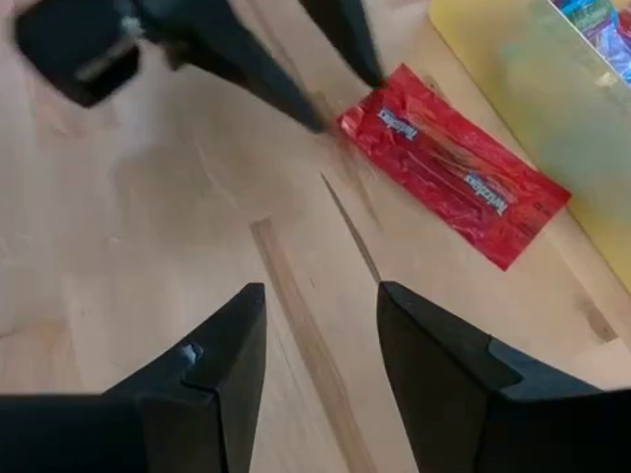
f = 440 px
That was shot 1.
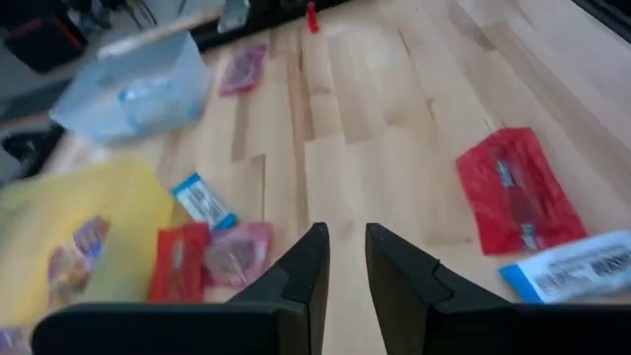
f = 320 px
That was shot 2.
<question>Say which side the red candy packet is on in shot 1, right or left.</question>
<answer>Right</answer>
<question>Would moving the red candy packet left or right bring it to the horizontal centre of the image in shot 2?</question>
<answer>Left</answer>
